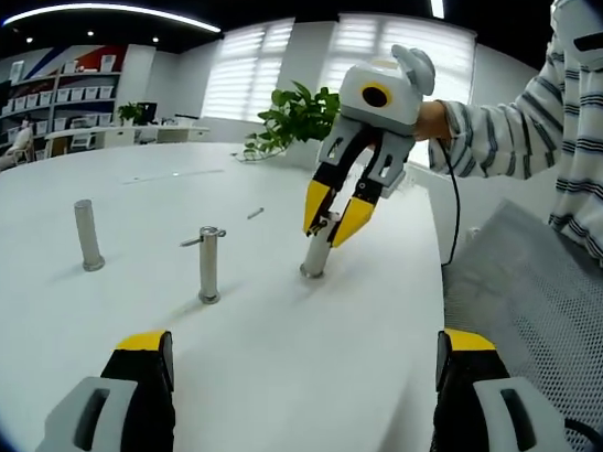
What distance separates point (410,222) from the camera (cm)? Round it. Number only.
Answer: 57
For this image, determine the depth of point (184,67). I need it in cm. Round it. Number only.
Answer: 382
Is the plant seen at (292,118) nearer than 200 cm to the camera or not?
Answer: yep
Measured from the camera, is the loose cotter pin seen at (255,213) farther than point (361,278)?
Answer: yep
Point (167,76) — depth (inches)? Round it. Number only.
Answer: 155
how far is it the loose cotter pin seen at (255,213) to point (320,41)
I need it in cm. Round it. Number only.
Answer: 310
